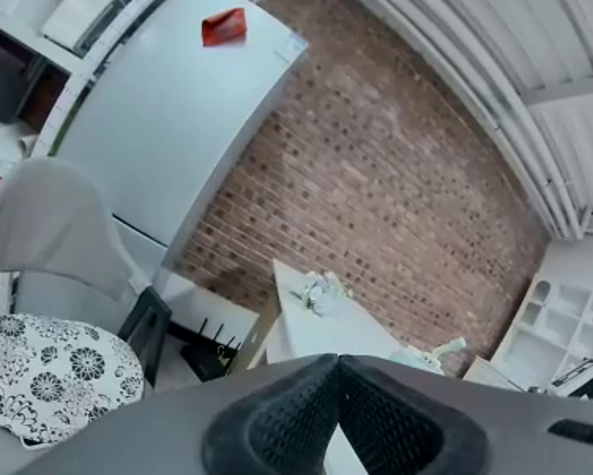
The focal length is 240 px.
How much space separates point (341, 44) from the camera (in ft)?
4.22

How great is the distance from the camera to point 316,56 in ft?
4.19

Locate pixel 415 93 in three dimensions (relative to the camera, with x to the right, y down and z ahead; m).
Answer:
(0.833, -1.059, 1.432)

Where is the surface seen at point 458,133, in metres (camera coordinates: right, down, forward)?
(1.271, -0.853, 1.544)

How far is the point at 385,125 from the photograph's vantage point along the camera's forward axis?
1.43 metres

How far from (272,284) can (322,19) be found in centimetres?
176.1

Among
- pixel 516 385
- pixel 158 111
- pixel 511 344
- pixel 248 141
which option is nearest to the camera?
pixel 158 111

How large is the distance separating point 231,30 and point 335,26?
41.28 inches

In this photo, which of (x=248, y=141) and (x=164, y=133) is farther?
(x=248, y=141)

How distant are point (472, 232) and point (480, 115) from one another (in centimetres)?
102.5

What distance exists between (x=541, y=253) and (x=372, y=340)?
3038mm

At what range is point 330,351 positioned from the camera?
545 millimetres

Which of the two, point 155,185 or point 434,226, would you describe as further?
point 434,226

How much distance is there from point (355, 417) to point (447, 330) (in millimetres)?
2363

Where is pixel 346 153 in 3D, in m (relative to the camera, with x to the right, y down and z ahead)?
(0.303, -0.529, 1.422)

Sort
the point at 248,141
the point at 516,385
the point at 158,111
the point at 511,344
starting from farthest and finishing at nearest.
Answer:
the point at 511,344, the point at 516,385, the point at 248,141, the point at 158,111

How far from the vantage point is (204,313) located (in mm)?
1383

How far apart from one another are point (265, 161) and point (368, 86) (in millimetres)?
854

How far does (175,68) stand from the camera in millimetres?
645

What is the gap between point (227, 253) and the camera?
4.568 feet

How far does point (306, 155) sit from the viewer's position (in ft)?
4.53

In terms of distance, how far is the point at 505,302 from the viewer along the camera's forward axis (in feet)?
6.55

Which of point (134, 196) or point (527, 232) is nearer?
point (134, 196)
